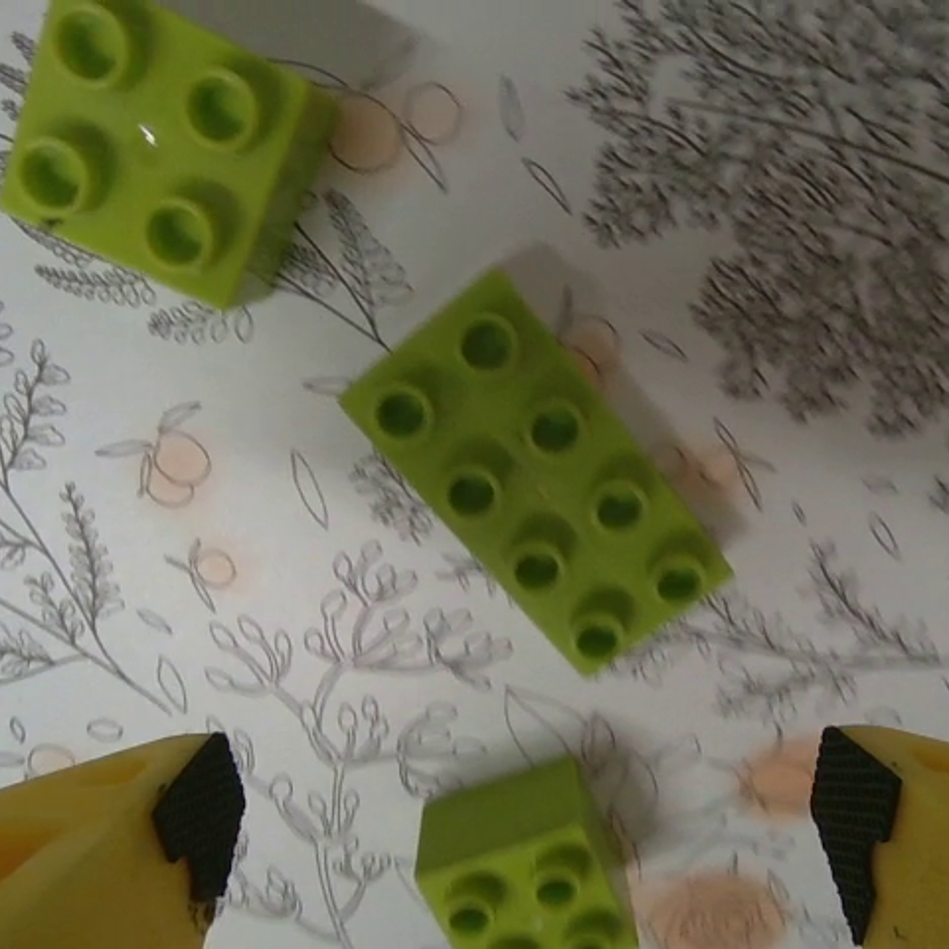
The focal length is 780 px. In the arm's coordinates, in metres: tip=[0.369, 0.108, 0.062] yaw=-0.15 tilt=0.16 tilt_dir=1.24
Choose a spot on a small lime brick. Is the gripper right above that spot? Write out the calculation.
Small lime brick: pixel (524, 861)
Going straight down, the gripper lands at: (519, 630)
Offset right in the picture ≈ 0.000 m
Offset up in the picture ≈ -0.040 m
Picture right, in the arm's axes = (cos(yaw), sin(yaw)) = (cos(-0.15), sin(-0.15)) = (0.989, -0.149)
Picture up, in the arm's axes = (-sin(yaw), cos(yaw)) = (0.149, 0.989)
Move = offset right × picture right + offset up × picture up = 0.000 × (0.989, -0.149) + (-0.040) × (0.149, 0.989) = (-0.006, -0.040) m
New position = tip + move = (0.369, 0.108) + (-0.006, -0.040) = (0.363, 0.068) m
Length of the move = √((-0.006)² + (-0.040)²) = 0.040 m
Lined up (within 0.02 m)? 0.040 ≥ 0.02, so no
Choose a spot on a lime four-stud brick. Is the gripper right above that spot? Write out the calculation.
Lime four-stud brick: pixel (159, 149)
Going straight down, the gripper lands at: (519, 630)
Offset right in the picture ≈ -0.043 m
Offset up in the picture ≈ 0.073 m
Picture right, in the arm's axes = (cos(yaw), sin(yaw)) = (cos(-0.15), sin(-0.15)) = (0.989, -0.149)
Picture up, in the arm's axes = (-sin(yaw), cos(yaw)) = (0.149, 0.989)
Move = offset right × picture right + offset up × picture up = -0.043 × (0.989, -0.149) + 0.073 × (0.149, 0.989) = (-0.032, 0.079) m
New position = tip + move = (0.369, 0.108) + (-0.032, 0.079) = (0.337, 0.187) m
Length of the move = √((-0.032)² + 0.079²) = 0.085 m
Lined up (within 0.02 m)? 0.085 ≥ 0.02, so no
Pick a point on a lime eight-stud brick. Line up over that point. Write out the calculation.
Lime eight-stud brick: pixel (534, 475)
Going straight down, the gripper lands at: (519, 630)
Offset right in the picture ≈ 0.003 m
Offset up in the picture ≈ 0.027 m
Picture right, in the arm's axes = (cos(yaw), sin(yaw)) = (cos(-0.15), sin(-0.15)) = (0.989, -0.149)
Picture up, in the arm's axes = (-sin(yaw), cos(yaw)) = (0.149, 0.989)
Move = offset right × picture right + offset up × picture up = 0.003 × (0.989, -0.149) + 0.027 × (0.149, 0.989) = (0.007, 0.026) m
New position = tip + move = (0.369, 0.108) + (0.007, 0.026) = (0.376, 0.134) m
Length of the move = √(0.007² + 0.026²) = 0.027 m
Lined up before the move (within 0.02 m)? 0.027 ≥ 0.02, so no
